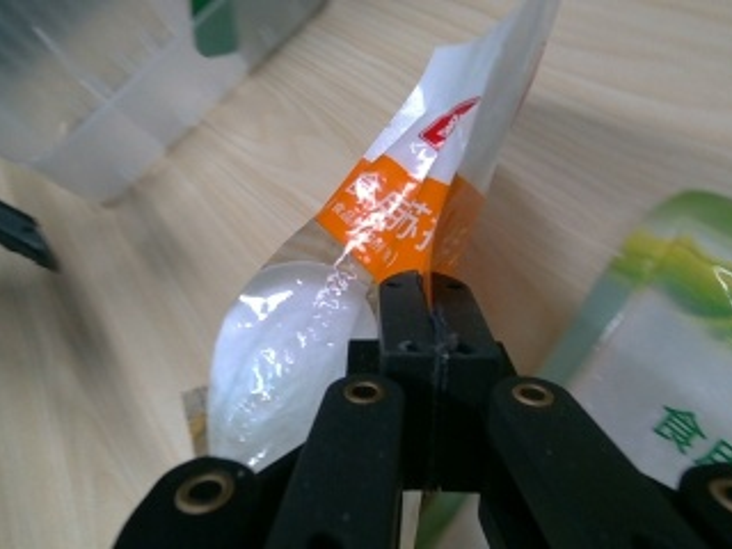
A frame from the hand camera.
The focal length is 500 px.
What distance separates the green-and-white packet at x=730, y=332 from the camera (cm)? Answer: 13.2 cm
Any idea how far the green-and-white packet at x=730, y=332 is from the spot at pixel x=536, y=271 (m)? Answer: 0.069 m
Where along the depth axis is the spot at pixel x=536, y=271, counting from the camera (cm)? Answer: 19.0 cm
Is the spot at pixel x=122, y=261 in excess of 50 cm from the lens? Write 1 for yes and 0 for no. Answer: 0
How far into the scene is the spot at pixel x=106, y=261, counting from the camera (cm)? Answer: 30.1 cm
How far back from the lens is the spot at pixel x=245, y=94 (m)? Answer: 0.325 m
